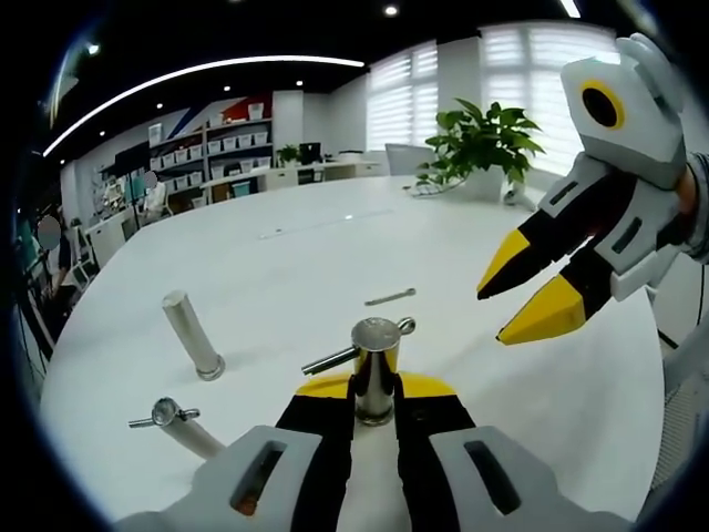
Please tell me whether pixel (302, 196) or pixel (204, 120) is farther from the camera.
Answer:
pixel (204, 120)
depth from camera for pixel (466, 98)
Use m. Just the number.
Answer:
2.061
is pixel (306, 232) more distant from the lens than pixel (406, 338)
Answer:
Yes.
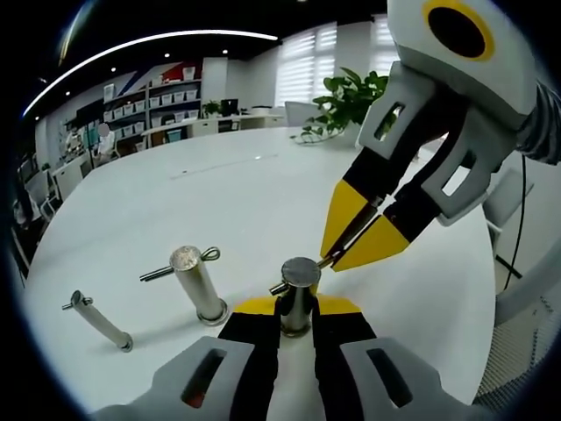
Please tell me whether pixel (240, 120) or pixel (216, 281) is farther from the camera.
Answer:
pixel (240, 120)
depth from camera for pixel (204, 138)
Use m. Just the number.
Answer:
0.805
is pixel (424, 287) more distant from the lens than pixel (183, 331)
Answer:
Yes.
